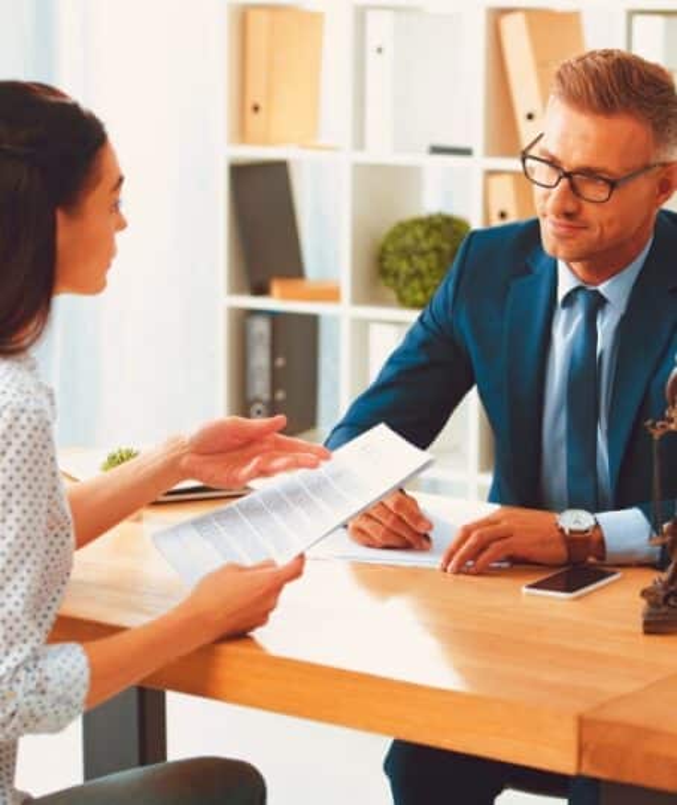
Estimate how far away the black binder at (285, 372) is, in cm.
448.8
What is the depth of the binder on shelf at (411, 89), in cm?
428.9
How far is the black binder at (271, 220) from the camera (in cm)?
446.9
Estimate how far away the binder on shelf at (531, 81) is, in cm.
393.6
